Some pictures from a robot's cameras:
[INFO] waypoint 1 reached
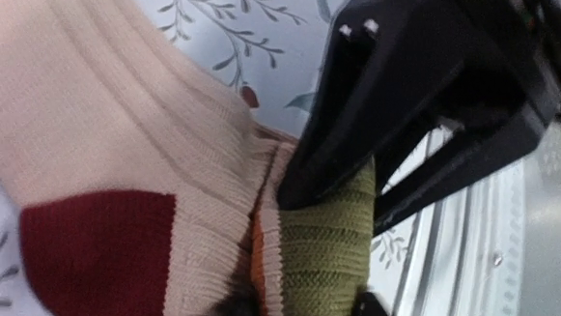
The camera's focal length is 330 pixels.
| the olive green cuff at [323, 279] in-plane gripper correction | right by 0.4 cm, up by 1.8 cm |
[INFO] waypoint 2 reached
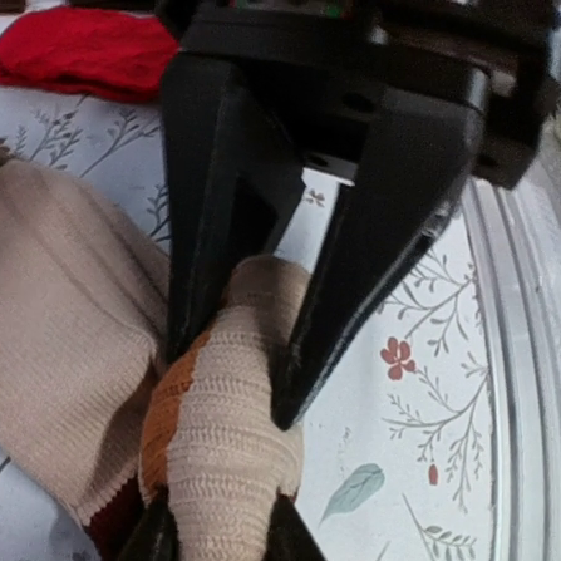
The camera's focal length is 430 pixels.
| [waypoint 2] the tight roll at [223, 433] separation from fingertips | 2.6 cm |
